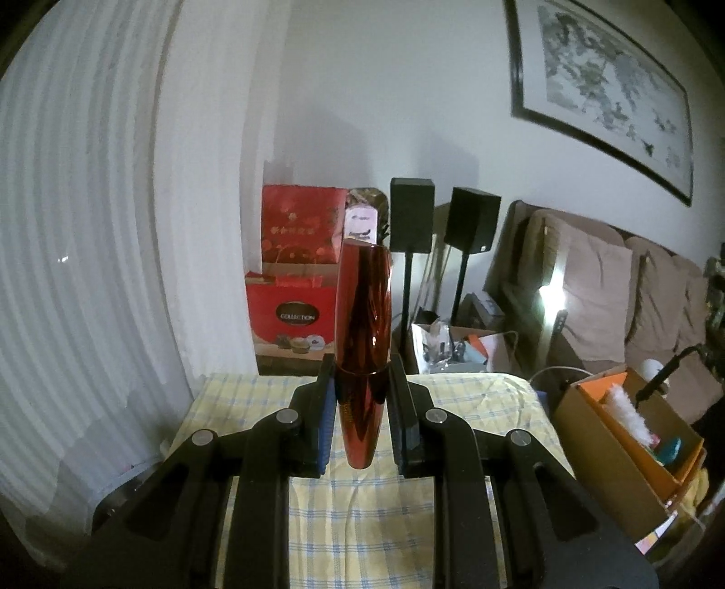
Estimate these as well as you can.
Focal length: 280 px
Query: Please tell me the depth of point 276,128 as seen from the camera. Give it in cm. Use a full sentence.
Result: In this image, the depth of point 276,128 is roughly 88 cm.
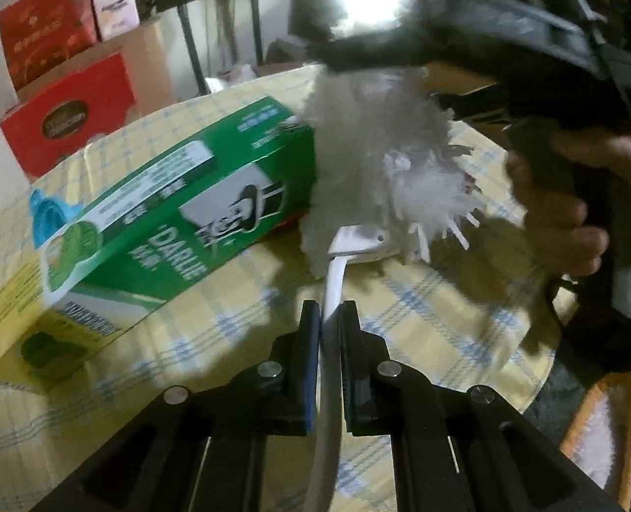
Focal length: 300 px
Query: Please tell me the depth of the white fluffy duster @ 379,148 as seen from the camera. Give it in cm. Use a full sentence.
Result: In this image, the depth of the white fluffy duster @ 379,148 is roughly 12 cm.
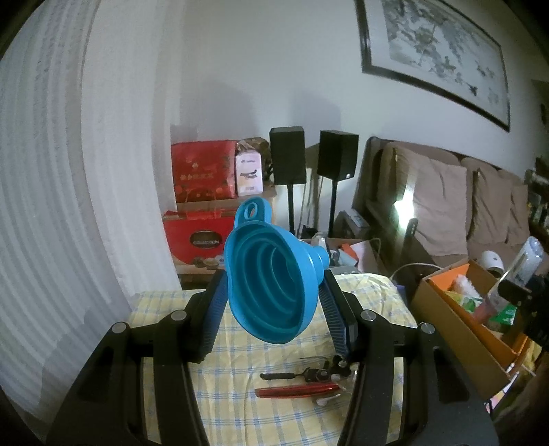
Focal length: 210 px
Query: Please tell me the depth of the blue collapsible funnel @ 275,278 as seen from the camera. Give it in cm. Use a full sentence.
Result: In this image, the depth of the blue collapsible funnel @ 275,278 is roughly 11 cm.
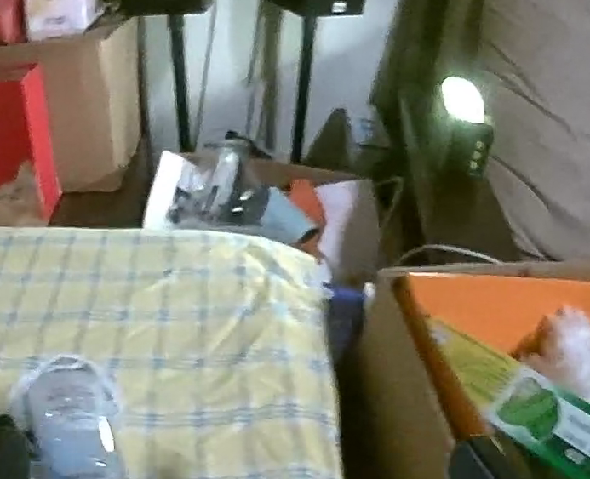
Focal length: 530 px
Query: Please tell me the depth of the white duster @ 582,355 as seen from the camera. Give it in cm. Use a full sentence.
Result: In this image, the depth of the white duster @ 582,355 is roughly 34 cm.
